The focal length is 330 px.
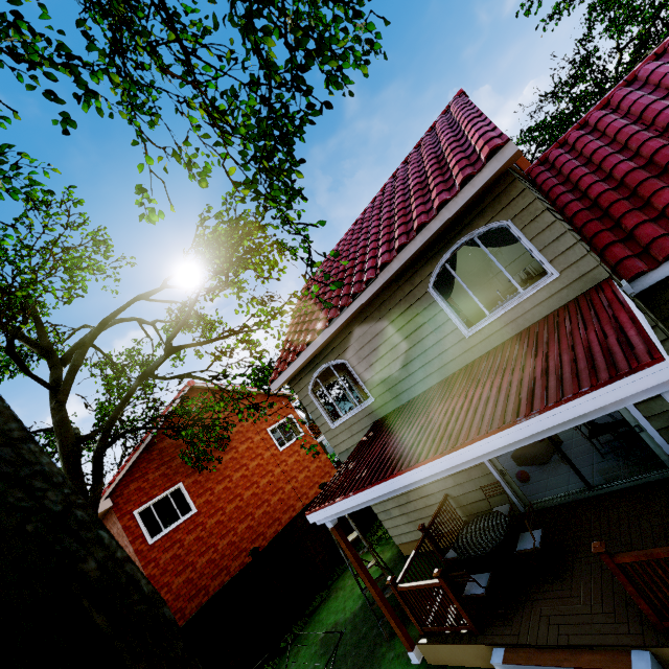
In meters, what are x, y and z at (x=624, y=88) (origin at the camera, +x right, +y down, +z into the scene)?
(6.49, -5.51, 7.48)

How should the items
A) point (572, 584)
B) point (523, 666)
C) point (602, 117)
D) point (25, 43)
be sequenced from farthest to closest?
point (602, 117) → point (572, 584) → point (523, 666) → point (25, 43)

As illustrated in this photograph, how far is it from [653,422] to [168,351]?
11.5 m

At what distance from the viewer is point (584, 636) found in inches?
166

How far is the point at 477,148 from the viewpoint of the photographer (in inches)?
239

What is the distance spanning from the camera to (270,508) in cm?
1620

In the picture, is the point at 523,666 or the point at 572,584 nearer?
the point at 523,666

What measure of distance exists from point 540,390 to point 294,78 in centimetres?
451

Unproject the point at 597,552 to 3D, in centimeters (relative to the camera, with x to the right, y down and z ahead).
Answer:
(305, 253, 388)

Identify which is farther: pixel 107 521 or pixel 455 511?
pixel 107 521

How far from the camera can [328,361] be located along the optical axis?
9.49m

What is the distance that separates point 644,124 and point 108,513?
20.2 meters

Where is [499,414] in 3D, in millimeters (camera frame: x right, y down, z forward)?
(2074, 1008, 4215)

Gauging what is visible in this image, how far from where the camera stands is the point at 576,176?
24.6 ft

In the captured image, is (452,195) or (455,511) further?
(455,511)

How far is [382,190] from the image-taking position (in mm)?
11352

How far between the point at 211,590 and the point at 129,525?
4108mm

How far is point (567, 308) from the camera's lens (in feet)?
18.4

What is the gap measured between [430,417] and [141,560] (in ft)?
42.5

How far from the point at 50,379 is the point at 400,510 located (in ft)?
41.4

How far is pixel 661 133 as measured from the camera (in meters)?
6.36

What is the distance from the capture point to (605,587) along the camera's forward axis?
4.58m

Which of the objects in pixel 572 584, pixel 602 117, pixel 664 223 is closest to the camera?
pixel 572 584
